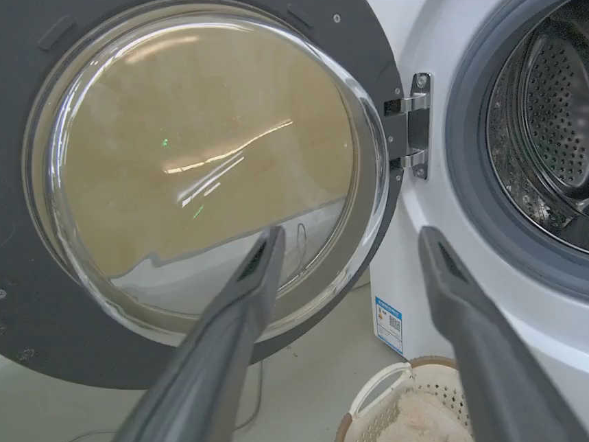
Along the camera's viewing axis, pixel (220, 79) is 32 cm out.
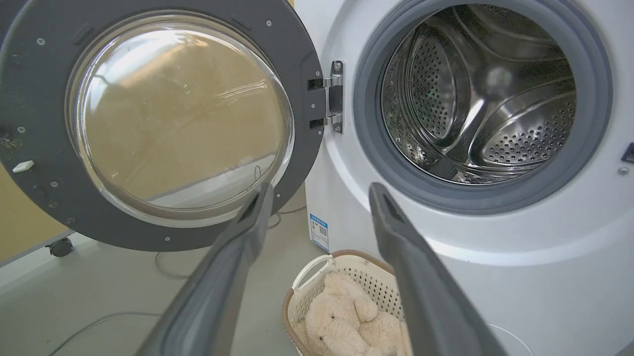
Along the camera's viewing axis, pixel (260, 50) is 36 cm out.
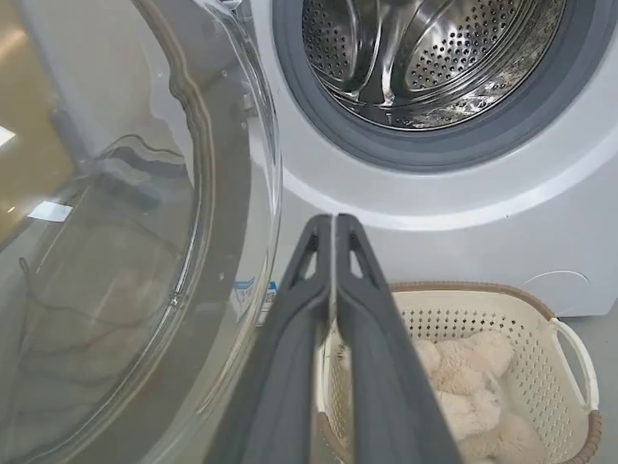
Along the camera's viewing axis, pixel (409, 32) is 71 cm out.
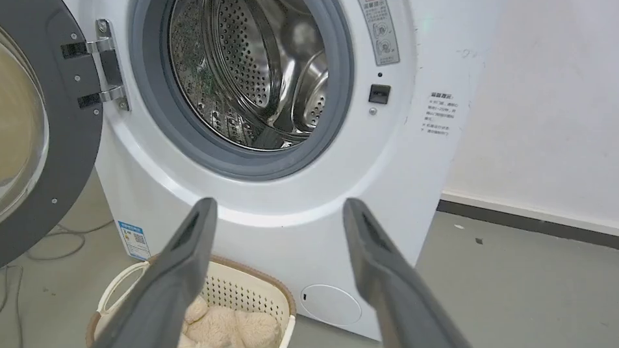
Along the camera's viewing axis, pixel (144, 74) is 47 cm out.
